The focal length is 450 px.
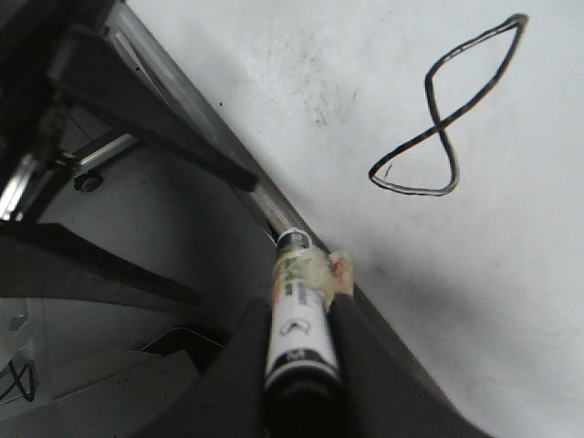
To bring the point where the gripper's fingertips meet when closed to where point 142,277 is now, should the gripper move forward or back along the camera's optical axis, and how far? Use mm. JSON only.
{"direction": "forward", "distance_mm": 57}

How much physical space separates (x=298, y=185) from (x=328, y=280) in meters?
0.143

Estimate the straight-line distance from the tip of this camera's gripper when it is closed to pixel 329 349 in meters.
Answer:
0.034

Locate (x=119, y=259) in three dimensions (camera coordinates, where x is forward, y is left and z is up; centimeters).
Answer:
(17.3, 6.8, -1.9)

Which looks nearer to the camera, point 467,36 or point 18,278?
point 18,278

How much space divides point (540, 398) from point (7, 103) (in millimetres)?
234

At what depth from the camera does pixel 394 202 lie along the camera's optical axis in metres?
0.222

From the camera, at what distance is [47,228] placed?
6.06 inches

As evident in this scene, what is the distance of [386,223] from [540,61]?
9.6cm

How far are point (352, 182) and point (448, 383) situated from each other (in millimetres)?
110

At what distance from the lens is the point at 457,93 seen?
0.634 ft

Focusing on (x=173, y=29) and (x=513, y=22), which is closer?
(x=513, y=22)

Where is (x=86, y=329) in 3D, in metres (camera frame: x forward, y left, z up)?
(1.087, 0.505, -0.290)

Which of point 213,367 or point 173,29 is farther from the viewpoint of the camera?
point 173,29

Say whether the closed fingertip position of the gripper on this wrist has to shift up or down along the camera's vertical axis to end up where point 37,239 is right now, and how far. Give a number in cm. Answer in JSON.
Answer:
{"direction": "up", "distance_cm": 2.2}

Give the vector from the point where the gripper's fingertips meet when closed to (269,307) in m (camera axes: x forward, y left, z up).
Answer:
(-0.013, 0.007, 0.009)

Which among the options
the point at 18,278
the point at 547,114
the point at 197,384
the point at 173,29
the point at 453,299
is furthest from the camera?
the point at 173,29

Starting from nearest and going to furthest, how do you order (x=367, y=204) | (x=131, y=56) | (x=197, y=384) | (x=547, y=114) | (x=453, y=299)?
(x=197, y=384), (x=547, y=114), (x=453, y=299), (x=367, y=204), (x=131, y=56)

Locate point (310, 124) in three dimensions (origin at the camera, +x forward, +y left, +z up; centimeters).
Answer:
(24.7, -0.8, 4.7)

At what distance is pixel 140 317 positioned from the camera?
1141mm

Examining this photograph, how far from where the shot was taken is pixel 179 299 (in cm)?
18.2

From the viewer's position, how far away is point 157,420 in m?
0.065

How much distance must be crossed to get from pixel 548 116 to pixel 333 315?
0.424 ft

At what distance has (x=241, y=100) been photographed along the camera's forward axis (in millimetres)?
277

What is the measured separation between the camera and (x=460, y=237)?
20.3 centimetres

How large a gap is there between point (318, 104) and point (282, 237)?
0.368 feet

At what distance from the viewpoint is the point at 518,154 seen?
0.182 m
